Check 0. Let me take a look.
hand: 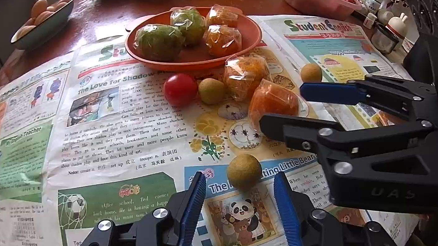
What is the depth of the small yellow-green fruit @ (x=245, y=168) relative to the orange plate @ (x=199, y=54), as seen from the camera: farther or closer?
Closer.
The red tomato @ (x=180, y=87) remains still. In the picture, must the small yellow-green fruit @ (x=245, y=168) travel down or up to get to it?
Up.
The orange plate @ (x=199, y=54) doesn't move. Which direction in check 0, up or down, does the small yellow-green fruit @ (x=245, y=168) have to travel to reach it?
Up.
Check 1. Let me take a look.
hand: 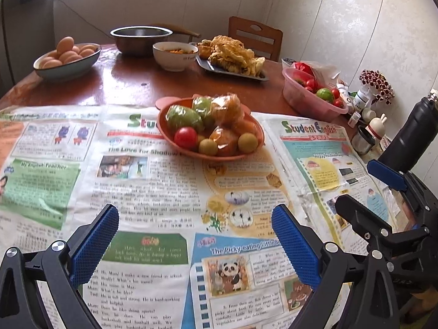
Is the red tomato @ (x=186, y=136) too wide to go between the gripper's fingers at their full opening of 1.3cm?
Yes.
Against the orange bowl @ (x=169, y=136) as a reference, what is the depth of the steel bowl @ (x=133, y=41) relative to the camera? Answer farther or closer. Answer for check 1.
Farther.
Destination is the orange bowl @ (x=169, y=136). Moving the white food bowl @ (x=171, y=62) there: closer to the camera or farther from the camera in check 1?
Closer.
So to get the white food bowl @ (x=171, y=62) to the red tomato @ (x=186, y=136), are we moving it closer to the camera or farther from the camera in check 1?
Closer.
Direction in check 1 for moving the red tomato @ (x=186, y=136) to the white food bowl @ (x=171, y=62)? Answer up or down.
Up.
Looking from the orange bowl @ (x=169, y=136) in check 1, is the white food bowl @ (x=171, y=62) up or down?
Up.
